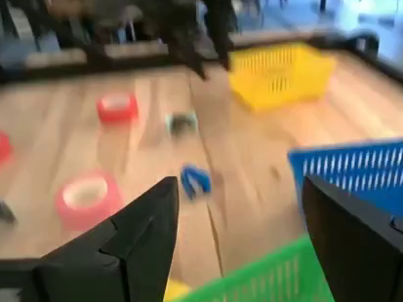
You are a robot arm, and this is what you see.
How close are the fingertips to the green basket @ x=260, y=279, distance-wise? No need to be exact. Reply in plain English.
The distance from the fingertips to the green basket @ x=260, y=279 is 12 cm.
